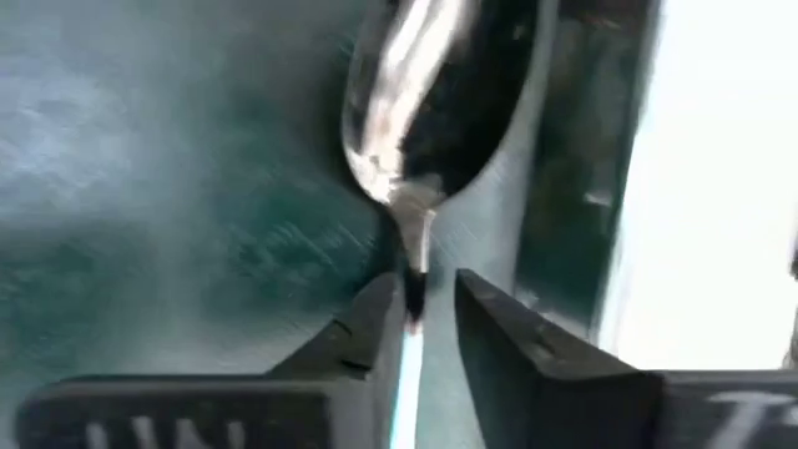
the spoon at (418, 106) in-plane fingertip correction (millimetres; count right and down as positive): -6, -48
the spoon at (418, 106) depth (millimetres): 92
